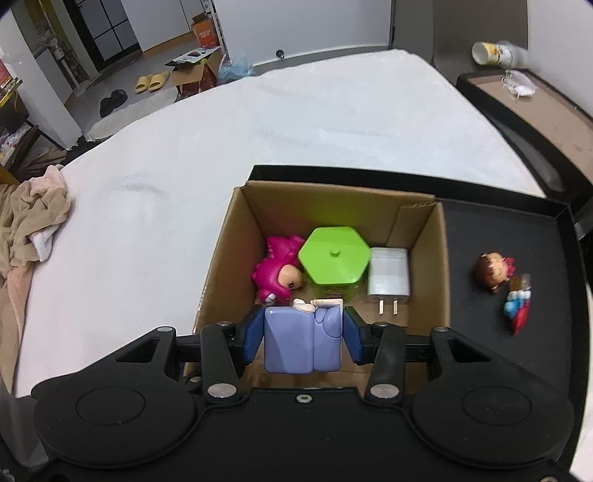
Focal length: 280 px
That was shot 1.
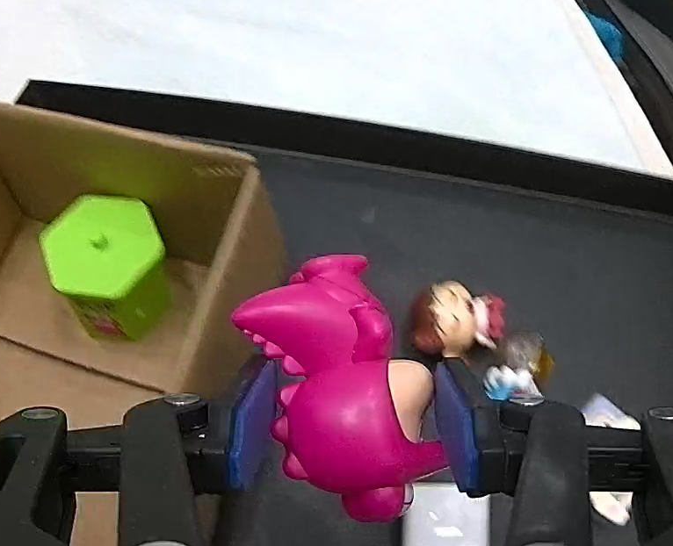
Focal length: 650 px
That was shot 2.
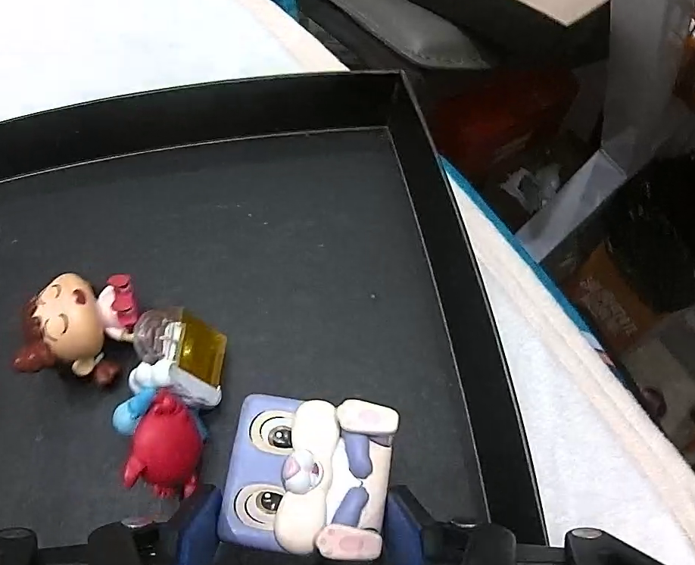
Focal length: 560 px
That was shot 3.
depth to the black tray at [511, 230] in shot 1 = 262 millimeters.
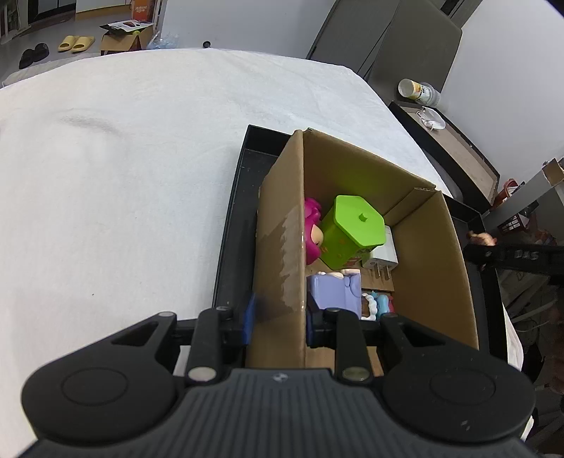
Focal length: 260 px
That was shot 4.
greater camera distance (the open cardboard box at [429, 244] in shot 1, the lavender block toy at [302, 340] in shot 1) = The open cardboard box.
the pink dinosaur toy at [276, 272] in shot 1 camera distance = 226 millimeters.
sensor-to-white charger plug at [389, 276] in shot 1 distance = 230 millimeters.
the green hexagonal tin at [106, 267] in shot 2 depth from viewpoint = 270 millimeters.
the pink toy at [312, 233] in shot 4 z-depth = 204 millimeters.
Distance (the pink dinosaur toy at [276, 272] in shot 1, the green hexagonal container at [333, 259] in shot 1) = 49 millimeters.
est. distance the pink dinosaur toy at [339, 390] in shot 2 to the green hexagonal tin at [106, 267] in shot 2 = 173 millimeters.
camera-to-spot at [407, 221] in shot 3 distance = 236 millimeters.
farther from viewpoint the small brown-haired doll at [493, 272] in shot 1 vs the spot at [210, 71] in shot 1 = The spot at [210, 71] in shot 1.
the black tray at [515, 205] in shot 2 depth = 349 millimeters.
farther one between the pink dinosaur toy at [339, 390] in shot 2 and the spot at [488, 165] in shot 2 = The spot at [488, 165] in shot 2.
